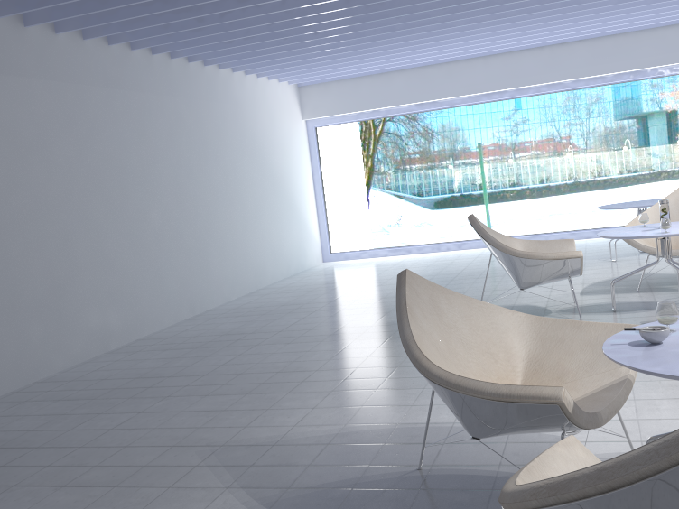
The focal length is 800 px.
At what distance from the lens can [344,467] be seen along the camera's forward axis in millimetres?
3096

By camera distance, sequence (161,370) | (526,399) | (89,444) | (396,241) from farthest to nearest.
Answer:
(396,241) > (161,370) > (89,444) > (526,399)

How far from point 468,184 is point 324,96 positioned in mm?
2765

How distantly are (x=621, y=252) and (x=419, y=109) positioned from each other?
3.46m

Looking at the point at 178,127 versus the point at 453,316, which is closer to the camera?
the point at 453,316

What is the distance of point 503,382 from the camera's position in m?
2.89

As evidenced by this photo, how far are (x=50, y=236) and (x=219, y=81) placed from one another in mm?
3484

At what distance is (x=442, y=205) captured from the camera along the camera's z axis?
1241 centimetres

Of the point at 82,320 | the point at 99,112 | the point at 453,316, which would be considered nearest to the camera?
the point at 453,316

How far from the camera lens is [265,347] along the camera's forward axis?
224 inches

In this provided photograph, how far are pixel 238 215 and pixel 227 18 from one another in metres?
2.87

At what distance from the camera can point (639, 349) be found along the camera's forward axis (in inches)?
88.6

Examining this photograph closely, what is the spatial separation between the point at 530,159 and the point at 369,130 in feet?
8.23

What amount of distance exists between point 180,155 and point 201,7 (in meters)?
1.95

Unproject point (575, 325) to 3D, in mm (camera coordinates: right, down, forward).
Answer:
(880, 265, 2995)

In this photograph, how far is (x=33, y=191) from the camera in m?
5.61

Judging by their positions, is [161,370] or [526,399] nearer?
[526,399]

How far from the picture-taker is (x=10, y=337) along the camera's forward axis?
525cm

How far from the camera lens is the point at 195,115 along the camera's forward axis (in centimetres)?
804

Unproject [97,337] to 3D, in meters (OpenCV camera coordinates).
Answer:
(-1.87, 0.65, 6.16)

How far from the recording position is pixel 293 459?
3.26 m

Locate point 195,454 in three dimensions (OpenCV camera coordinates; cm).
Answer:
(-63, 87, 347)

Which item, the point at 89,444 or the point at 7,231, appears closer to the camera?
the point at 89,444
